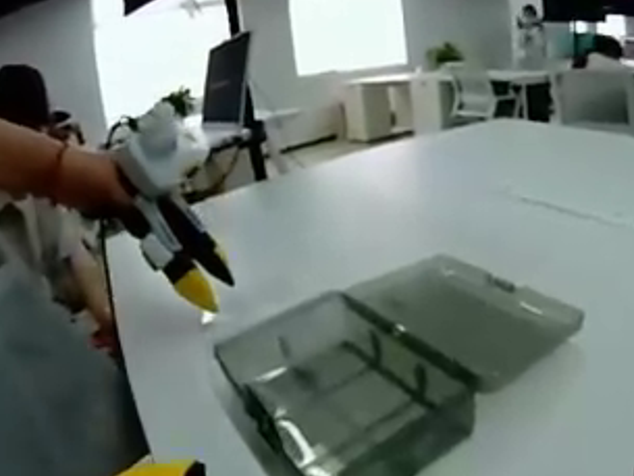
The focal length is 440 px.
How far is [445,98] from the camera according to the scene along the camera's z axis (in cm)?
376.2

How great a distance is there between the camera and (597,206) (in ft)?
1.720

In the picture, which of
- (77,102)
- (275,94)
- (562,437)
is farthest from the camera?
(275,94)

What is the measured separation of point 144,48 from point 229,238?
4.612 m

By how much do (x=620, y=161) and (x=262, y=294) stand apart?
73.8 centimetres

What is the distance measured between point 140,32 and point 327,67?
234.5 cm

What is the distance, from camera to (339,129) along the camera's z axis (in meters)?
5.461

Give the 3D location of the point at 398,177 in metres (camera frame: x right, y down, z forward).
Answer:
(0.148, -0.113, 0.803)

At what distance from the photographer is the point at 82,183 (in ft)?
1.264

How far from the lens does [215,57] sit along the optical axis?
44.46 inches

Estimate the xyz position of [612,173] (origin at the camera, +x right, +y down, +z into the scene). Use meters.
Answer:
(0.515, -0.127, 0.649)

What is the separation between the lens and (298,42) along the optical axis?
16.435 feet

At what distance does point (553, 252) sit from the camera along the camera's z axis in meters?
0.434

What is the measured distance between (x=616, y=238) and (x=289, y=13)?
5.252 m

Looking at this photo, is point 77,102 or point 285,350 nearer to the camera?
point 285,350

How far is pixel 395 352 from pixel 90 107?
5.001 m

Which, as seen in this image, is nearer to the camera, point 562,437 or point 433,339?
point 562,437

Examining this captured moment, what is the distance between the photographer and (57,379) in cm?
29.2

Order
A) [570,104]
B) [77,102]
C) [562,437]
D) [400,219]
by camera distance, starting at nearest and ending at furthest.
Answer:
[562,437], [400,219], [570,104], [77,102]

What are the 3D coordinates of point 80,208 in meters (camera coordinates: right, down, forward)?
(-0.243, -0.033, 0.401)

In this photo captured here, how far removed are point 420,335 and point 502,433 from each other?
0.096 metres

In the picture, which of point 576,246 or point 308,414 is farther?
point 576,246

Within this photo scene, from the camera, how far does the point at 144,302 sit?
52.3 centimetres
